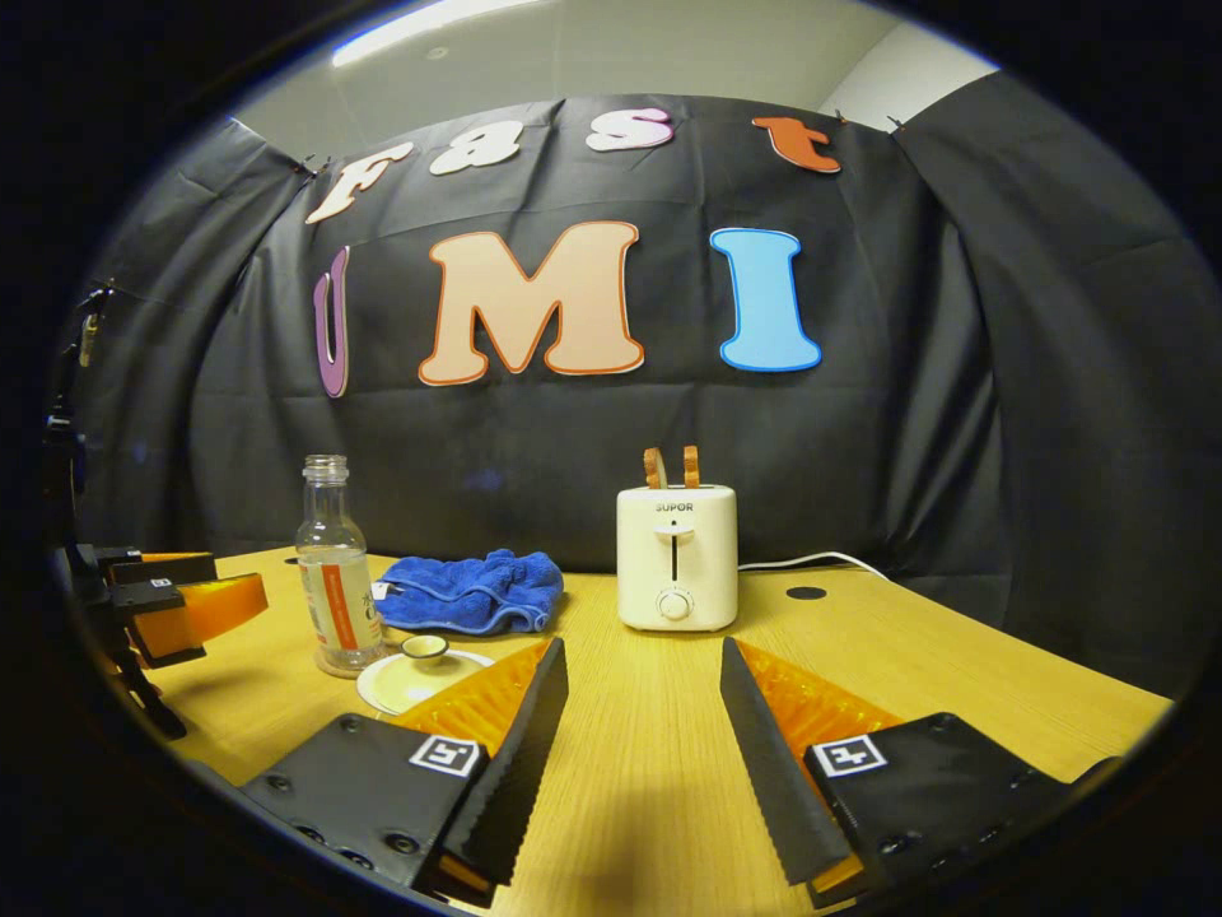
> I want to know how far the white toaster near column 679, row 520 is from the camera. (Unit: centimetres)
41.3
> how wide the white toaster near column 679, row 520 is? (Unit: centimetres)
12.8
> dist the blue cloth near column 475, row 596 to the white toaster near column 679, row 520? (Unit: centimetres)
24.4
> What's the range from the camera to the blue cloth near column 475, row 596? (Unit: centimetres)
40.2
